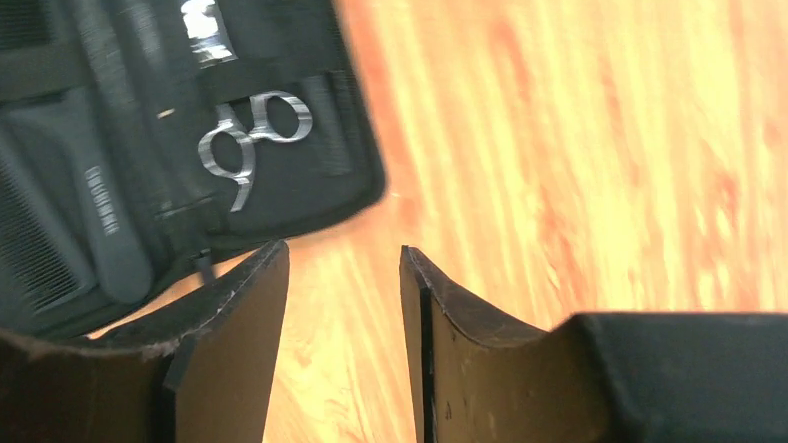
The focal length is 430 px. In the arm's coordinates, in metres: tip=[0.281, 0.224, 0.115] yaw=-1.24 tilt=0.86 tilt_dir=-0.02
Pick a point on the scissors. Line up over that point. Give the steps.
Scissors: pixel (249, 138)
Going straight down, the gripper lands at: (289, 220)
Gap right in the image ≈ -0.021 m
Gap up in the image ≈ 0.044 m
Image right, in the arm's axes = (cos(yaw), sin(yaw)) = (cos(-1.24), sin(-1.24)) = (0.325, -0.946)
Image up, in the arm's axes = (-sin(yaw), cos(yaw)) = (0.946, 0.325)
Move = gap right × image right + gap up × image up = -0.021 × (0.325, -0.946) + 0.044 × (0.946, 0.325) = (0.035, 0.034) m
Target = tip + move = (0.281, 0.224) + (0.035, 0.034) = (0.316, 0.258) m
Length of the move = √(0.035² + 0.034²) = 0.049 m
Lined up already (within 0.02 m)? 0.049 ≥ 0.02, so no
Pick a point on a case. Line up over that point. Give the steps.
Case: pixel (330, 194)
Going straight down, the gripper lands at: (289, 220)
Gap right in the image ≈ 0.023 m
Gap up in the image ≈ 0.014 m
Image right, in the arm's axes = (cos(yaw), sin(yaw)) = (cos(-1.24), sin(-1.24)) = (0.325, -0.946)
Image up, in the arm's axes = (-sin(yaw), cos(yaw)) = (0.946, 0.325)
Move = gap right × image right + gap up × image up = 0.023 × (0.325, -0.946) + 0.014 × (0.946, 0.325) = (0.021, -0.017) m
Target = tip + move = (0.281, 0.224) + (0.021, -0.017) = (0.302, 0.207) m
Length of the move = √(0.021² + (-0.017)²) = 0.027 m
Lined up already (within 0.02 m)? 0.027 ≥ 0.02, so no
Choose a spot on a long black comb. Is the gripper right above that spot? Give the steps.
Long black comb: pixel (28, 211)
Going straight down, the gripper lands at: (289, 220)
Gap right in the image ≈ -0.113 m
Gap up in the image ≈ 0.012 m
Image right, in the arm's axes = (cos(yaw), sin(yaw)) = (cos(-1.24), sin(-1.24)) = (0.325, -0.946)
Image up, in the arm's axes = (-sin(yaw), cos(yaw)) = (0.946, 0.325)
Move = gap right × image right + gap up × image up = -0.113 × (0.325, -0.946) + 0.012 × (0.946, 0.325) = (-0.025, 0.111) m
Target = tip + move = (0.281, 0.224) + (-0.025, 0.111) = (0.256, 0.335) m
Length of the move = √((-0.025)² + 0.111²) = 0.114 m
Lined up (within 0.02 m)? 0.114 ≥ 0.02, so no
